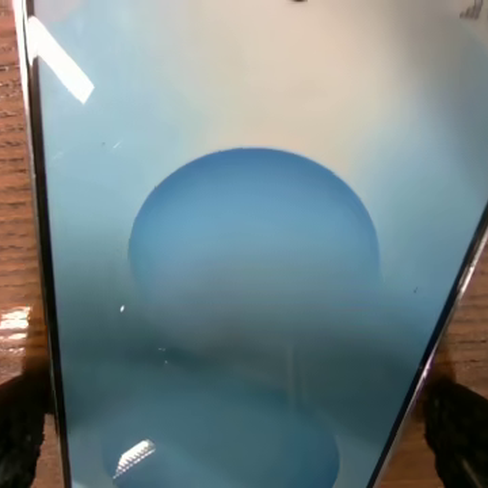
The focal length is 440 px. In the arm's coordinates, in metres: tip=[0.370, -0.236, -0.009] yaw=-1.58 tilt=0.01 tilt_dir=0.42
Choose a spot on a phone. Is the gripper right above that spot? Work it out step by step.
Phone: at (279, 140)
Going straight down, the gripper lands at: (238, 401)
Offset right in the picture ≈ 0.006 m
Offset up in the picture ≈ 0.057 m
Picture right, in the arm's axes = (cos(yaw), sin(yaw)) = (cos(-1.58), sin(-1.58)) = (-0.009, -1.000)
Picture up, in the arm's axes = (-sin(yaw), cos(yaw)) = (1.000, -0.009)
Move = offset right * picture right + offset up * picture up = 0.006 * (-0.009, -1.000) + 0.057 * (1.000, -0.009) = (0.057, -0.007) m
Goal = tip + move = (0.370, -0.236) + (0.057, -0.007) = (0.427, -0.243) m
Distance to move = sqrt(0.057^2 + (-0.007)^2) = 0.057 m
Lined up (within 0.02 m)? 0.057 >= 0.02, so no
